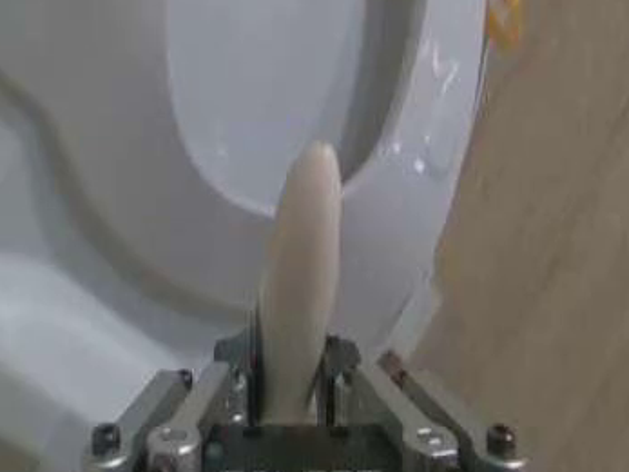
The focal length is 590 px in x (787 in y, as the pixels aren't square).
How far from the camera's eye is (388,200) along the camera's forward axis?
1.499 feet

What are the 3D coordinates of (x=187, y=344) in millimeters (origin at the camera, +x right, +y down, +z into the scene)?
(-103, 64, 464)

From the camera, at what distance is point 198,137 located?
0.448m

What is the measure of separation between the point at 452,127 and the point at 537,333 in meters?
0.346

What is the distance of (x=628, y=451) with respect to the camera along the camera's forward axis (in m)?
0.642

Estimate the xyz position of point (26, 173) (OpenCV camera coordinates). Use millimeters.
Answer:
(-188, -30, 364)

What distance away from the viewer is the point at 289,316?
175 mm

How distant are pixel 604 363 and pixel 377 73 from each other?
0.385m

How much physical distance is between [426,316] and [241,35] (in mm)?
488

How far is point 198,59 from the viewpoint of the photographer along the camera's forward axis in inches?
17.32

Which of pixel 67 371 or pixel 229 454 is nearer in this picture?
pixel 229 454

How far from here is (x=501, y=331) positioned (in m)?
0.790

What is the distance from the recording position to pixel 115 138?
0.367m

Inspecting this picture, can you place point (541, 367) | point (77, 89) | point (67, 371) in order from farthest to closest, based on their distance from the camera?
1. point (541, 367)
2. point (67, 371)
3. point (77, 89)

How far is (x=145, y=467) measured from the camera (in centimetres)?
12.4

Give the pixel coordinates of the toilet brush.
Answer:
(305, 236)

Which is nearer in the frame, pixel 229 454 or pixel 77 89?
pixel 229 454

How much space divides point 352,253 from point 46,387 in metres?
0.226
